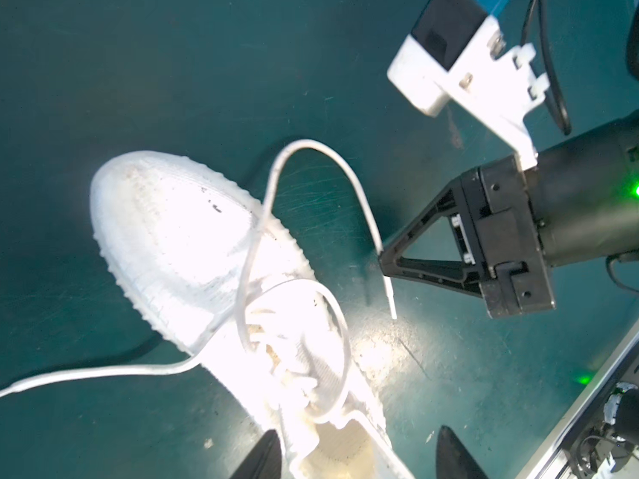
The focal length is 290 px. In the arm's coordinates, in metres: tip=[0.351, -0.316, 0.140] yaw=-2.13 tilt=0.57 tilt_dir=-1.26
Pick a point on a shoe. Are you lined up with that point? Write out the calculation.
Shoe: pixel (184, 233)
Where the gripper would land: (304, 358)
Offset right in the image ≈ -0.060 m
Offset up in the image ≈ 0.066 m
Image right, in the arm's axes = (cos(yaw), sin(yaw)) = (cos(-2.13), sin(-2.13)) = (-0.531, -0.848)
Image up, in the arm's axes = (-sin(yaw), cos(yaw)) = (0.848, -0.531)
Move = offset right × image right + offset up × image up = -0.060 × (-0.531, -0.848) + 0.066 × (0.848, -0.531) = (0.088, 0.016) m
Target = tip + move = (0.351, -0.316) + (0.088, 0.016) = (0.439, -0.300) m
Length of the move = √(0.088² + 0.016²) = 0.089 m
Lined up (within 0.02 m)? 0.089 ≥ 0.02, so no
